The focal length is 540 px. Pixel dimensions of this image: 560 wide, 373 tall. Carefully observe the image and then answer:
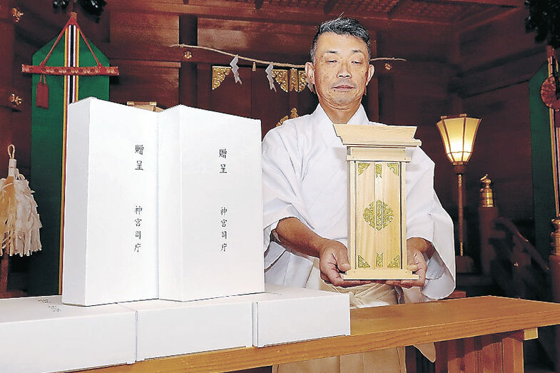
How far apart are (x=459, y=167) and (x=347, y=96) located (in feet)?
13.7

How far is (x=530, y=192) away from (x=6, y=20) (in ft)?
18.0

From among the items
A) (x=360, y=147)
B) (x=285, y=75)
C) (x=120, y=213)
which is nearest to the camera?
(x=120, y=213)

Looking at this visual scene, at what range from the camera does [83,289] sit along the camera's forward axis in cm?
94

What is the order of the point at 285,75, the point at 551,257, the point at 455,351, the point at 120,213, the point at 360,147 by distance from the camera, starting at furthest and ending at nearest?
the point at 285,75 > the point at 551,257 > the point at 455,351 > the point at 360,147 > the point at 120,213

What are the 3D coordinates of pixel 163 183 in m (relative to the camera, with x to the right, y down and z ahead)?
(-0.22, -0.01, 1.03)

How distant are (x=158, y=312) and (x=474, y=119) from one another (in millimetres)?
5106

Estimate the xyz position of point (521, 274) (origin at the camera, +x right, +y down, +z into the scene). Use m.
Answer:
(2.14, 0.78, 4.67)

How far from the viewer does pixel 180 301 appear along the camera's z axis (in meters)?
0.97

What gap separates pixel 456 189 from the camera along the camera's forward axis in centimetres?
674

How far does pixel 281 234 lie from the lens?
154cm

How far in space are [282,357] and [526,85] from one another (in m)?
5.93

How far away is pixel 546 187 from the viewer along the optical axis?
16.5ft

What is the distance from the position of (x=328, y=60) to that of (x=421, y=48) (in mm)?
5653

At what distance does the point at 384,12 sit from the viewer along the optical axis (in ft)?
21.8

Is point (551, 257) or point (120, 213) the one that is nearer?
point (120, 213)

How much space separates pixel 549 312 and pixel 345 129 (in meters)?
0.71

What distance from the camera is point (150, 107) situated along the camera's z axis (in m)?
3.60

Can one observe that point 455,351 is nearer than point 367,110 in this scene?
Yes

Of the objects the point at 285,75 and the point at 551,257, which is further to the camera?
the point at 285,75

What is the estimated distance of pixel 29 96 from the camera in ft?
16.6

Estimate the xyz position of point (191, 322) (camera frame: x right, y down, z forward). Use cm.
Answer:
(-15, 23, 93)

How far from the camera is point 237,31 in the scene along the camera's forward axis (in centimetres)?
635
